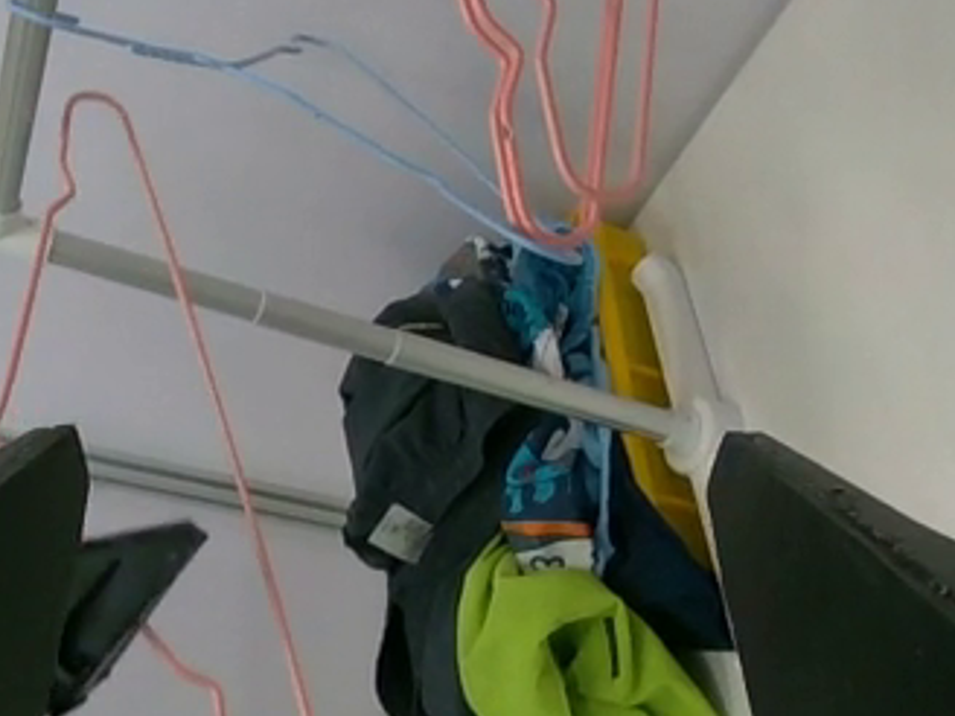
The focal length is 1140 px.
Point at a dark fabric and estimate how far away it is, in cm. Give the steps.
Position in the image: (653, 574)
Edge pixels: (607, 584), (678, 538)
Apparent span = sqrt((678 - 607)^2 + (584 - 538)^2) = 85 px
Physical span: about 5.7 cm
Depth = focal length * physical span / apparent span = 1140 * 5.7 / 85 = 76.4 cm
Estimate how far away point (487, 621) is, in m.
0.742
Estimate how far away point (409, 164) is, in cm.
94.4
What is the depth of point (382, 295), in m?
1.048
